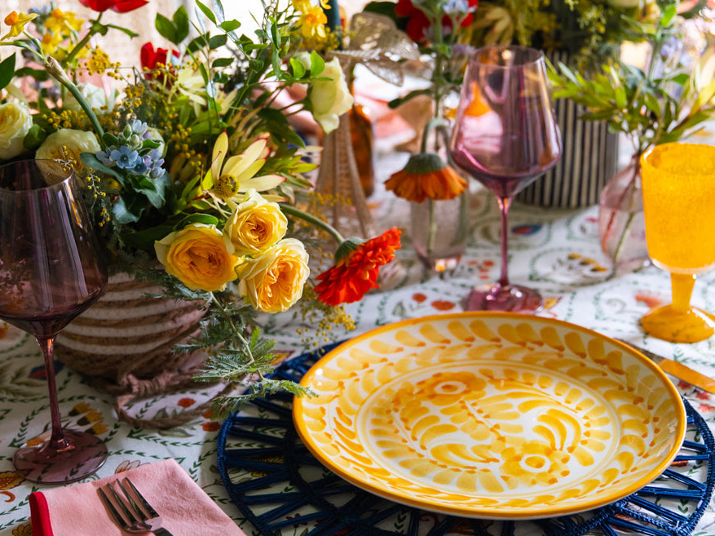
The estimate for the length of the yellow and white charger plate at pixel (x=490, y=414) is 0.29 m.
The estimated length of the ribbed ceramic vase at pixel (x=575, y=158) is 0.15 m.
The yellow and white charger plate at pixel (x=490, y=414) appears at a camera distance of 1.30 m.
